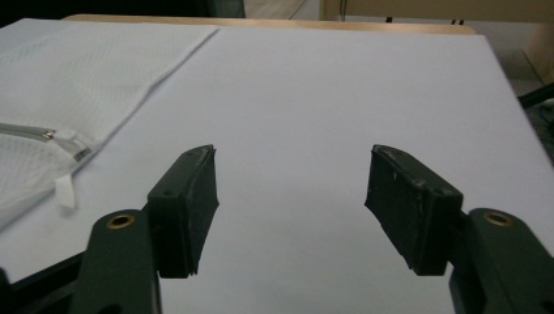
> What's the depth to the bag at (59, 92)?
13.5 inches
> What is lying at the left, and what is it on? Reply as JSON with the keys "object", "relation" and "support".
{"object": "white mesh bag with a zipper", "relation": "on", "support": "white tabletop"}
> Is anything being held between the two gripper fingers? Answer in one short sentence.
No, there is nothing between the fingers.
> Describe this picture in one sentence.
Two black gripper fingers are held apart over a mostly empty white surface, with a white zippered mesh item lying at the left.
> In three-dimensional space, how far apart are the bag at (59, 92) and pixel (106, 26)?
9.4 inches
> Estimate the distance between the camera and pixel (344, 63).
12.5 inches
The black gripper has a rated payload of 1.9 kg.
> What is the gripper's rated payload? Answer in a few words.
1.9 kg
